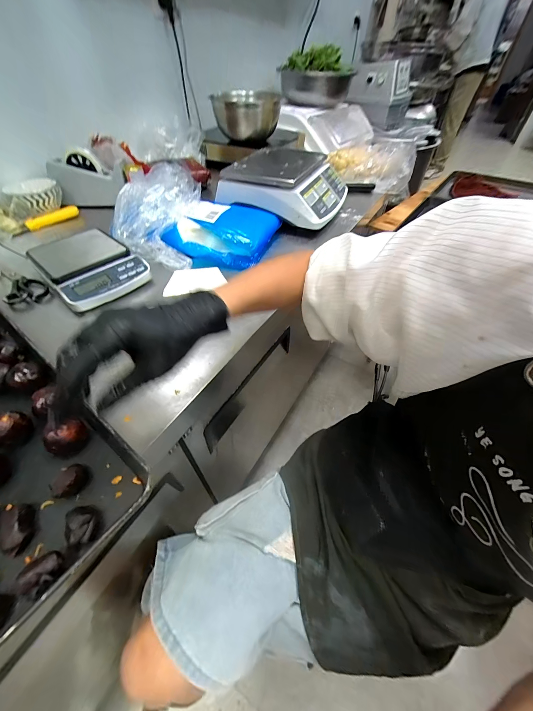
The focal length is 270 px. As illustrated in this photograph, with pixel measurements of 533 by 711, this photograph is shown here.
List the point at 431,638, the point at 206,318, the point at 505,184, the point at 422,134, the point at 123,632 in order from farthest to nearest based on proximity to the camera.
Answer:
the point at 422,134 > the point at 505,184 > the point at 123,632 > the point at 431,638 > the point at 206,318

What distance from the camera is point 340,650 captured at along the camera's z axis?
356 millimetres

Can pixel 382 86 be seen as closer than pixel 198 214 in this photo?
No

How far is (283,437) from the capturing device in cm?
113.7

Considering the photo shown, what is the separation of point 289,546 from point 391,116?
1.734 m

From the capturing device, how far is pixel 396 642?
1.166ft

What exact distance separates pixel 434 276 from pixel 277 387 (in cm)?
96.6

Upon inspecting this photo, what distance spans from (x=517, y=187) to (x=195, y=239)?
4.235ft

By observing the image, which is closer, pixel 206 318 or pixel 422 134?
pixel 206 318

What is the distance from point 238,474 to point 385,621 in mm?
688

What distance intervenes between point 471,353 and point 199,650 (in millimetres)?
436

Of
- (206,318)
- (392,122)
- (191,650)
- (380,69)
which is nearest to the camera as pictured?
(206,318)

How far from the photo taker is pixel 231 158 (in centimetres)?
95.0

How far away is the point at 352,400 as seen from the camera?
3.914 ft

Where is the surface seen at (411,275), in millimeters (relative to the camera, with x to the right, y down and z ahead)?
(133, -73, 248)

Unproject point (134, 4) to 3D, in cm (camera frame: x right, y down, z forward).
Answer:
(-37.0, -98.4, 75.5)

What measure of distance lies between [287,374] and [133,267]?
0.789m

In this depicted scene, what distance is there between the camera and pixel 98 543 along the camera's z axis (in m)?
0.235

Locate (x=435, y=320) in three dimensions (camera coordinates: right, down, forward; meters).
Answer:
(0.146, -0.030, 0.232)

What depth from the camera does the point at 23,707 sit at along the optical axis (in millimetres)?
664

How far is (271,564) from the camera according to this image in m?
0.378

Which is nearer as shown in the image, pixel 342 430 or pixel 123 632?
pixel 342 430

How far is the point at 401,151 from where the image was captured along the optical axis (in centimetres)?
78.4
